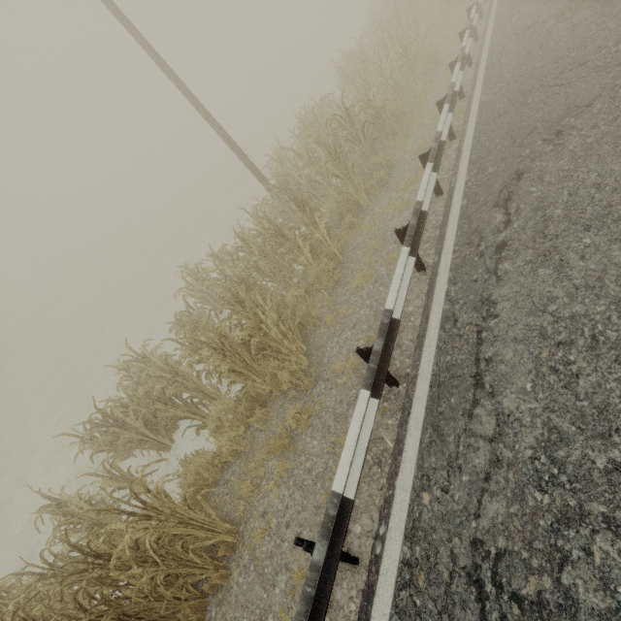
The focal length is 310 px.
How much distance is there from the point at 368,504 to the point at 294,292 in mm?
3887

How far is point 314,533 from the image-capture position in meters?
3.55

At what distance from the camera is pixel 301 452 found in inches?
171

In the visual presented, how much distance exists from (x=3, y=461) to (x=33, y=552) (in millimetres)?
10844

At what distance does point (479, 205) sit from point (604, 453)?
384 centimetres

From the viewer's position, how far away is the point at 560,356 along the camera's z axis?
297 cm

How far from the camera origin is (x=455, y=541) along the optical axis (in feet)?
8.61

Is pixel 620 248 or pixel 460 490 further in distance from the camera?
pixel 620 248

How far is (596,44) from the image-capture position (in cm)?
564

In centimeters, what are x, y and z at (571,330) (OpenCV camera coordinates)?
(256, 20, 305)

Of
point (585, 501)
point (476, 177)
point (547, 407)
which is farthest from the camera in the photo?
point (476, 177)

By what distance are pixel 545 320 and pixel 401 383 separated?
5.64ft

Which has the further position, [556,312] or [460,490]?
[556,312]

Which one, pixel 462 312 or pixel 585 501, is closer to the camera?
pixel 585 501

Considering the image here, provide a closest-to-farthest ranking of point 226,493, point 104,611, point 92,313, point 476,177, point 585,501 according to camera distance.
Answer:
point 585,501
point 104,611
point 226,493
point 476,177
point 92,313

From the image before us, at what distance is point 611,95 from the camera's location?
4.62 metres

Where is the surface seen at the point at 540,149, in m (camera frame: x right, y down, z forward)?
(3.61, -2.52, 4.87)

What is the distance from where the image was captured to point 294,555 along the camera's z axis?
3.49 m

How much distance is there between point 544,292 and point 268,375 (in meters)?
3.83

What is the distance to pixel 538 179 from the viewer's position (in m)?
4.53

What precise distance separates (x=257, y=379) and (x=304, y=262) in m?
2.54
